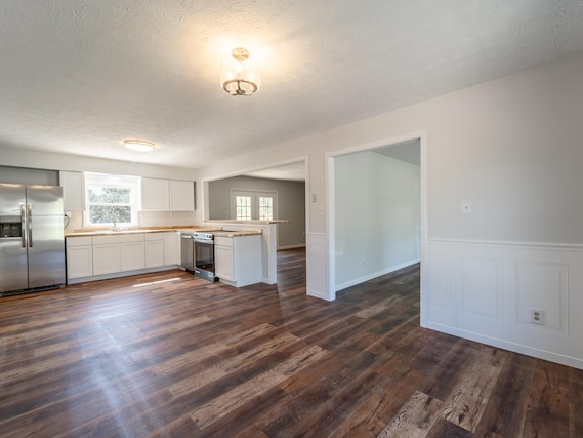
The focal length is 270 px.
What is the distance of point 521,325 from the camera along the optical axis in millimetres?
2377

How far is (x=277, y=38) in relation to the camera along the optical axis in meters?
1.76

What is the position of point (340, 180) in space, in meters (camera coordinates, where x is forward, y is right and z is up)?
(4.30, 0.77, 0.61)

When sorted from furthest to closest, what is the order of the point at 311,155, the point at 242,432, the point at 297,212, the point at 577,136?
the point at 297,212, the point at 311,155, the point at 577,136, the point at 242,432

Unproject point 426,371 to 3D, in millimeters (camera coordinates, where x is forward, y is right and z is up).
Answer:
(2100, 1030, -1168)

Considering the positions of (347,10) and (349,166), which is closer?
(347,10)

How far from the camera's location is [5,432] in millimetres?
1486

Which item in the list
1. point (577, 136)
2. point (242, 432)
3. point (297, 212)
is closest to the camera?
point (242, 432)

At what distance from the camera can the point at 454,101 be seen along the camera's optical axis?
8.67 feet

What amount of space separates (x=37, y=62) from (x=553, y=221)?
13.5ft

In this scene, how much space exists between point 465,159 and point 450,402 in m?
2.03

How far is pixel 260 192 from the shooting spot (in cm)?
918

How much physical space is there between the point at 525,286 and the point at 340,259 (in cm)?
231

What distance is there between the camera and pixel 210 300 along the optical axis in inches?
150

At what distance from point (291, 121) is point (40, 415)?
3337mm

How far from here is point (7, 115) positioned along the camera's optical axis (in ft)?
9.73

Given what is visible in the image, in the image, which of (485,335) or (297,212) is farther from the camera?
(297,212)

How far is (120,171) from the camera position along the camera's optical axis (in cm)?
546

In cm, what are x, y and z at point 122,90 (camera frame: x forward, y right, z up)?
(243, -154, 116)

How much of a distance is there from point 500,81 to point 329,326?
2781 millimetres

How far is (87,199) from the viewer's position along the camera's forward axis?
212 inches

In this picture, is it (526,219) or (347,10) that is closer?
(347,10)

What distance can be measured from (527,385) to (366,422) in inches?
49.9
